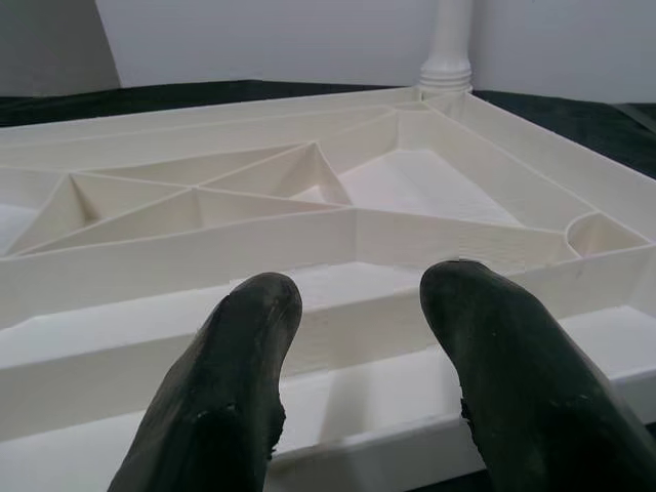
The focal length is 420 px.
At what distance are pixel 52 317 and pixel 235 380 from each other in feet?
0.57

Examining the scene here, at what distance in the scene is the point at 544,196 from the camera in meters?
0.22

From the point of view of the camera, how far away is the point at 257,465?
6.2cm

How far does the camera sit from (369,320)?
150mm

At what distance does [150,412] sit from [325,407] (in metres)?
0.09

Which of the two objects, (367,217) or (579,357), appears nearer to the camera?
(579,357)

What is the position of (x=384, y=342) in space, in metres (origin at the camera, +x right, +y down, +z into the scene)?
(0.021, 0.039, 0.157)

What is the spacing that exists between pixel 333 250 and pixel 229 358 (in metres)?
0.15

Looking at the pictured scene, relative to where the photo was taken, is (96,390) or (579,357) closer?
(579,357)

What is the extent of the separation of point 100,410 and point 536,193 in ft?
0.74

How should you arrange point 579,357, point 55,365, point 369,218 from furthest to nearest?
1. point 369,218
2. point 55,365
3. point 579,357

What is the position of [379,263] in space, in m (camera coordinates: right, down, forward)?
(0.026, 0.012, 0.210)

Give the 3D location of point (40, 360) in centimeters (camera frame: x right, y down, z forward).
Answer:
(-9.4, 3.9, 13.5)

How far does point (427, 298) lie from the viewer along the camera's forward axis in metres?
0.10

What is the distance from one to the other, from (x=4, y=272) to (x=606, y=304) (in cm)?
25.5

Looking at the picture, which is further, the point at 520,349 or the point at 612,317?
the point at 612,317

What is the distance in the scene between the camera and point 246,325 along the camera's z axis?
71mm

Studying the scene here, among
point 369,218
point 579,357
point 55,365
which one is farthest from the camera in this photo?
point 369,218

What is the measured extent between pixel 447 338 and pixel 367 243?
0.388 ft

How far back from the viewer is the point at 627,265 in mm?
162

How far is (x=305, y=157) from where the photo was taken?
28.1 cm

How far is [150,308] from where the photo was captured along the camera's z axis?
192 mm

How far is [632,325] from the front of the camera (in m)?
0.16
